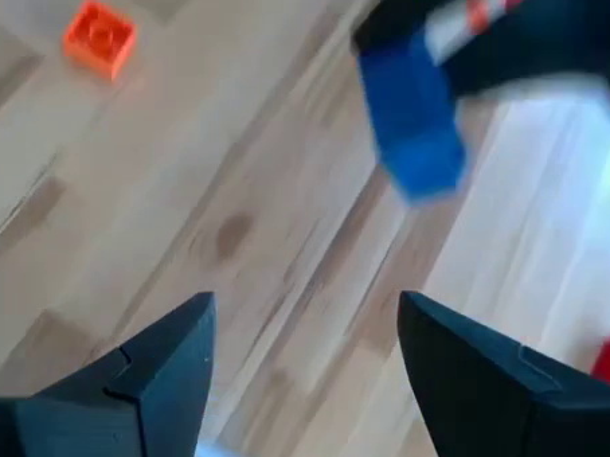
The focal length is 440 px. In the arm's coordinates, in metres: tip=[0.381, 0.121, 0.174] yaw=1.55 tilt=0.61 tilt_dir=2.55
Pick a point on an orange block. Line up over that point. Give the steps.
Orange block: at (98, 39)
Where the gripper would land: (185, 304)
Error right in the image ≈ -0.061 m
Error up in the image ≈ 0.157 m
Image right, in the arm's axes = (cos(yaw), sin(yaw)) = (cos(1.55), sin(1.55)) = (0.021, 1.000)
Image up, in the arm's axes = (-sin(yaw), cos(yaw)) = (-1.000, 0.021)
Move = error right × image right + error up × image up = -0.061 × (0.021, 1.000) + 0.157 × (-1.000, 0.021) = (-0.158, -0.058) m
New position = tip + move = (0.381, 0.121) + (-0.158, -0.058) = (0.223, 0.063) m
Distance to move = √((-0.158)² + (-0.058)²) = 0.168 m
Lined up already (within 0.02 m)? 0.168 ≥ 0.02, so no
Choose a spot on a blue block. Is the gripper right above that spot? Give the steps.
Blue block: at (410, 101)
Where the gripper would land: (185, 304)
Error right in the image ≈ 0.055 m
Error up in the image ≈ 0.076 m
Image right, in the arm's axes = (cos(yaw), sin(yaw)) = (cos(1.55), sin(1.55)) = (0.021, 1.000)
Image up, in the arm's axes = (-sin(yaw), cos(yaw)) = (-1.000, 0.021)
Move = error right × image right + error up × image up = 0.055 × (0.021, 1.000) + 0.076 × (-1.000, 0.021) = (-0.075, 0.057) m
New position = tip + move = (0.381, 0.121) + (-0.075, 0.057) = (0.306, 0.178) m
Distance to move = √((-0.075)² + 0.057²) = 0.094 m
Lined up (within 0.02 m)? 0.094 ≥ 0.02, so no
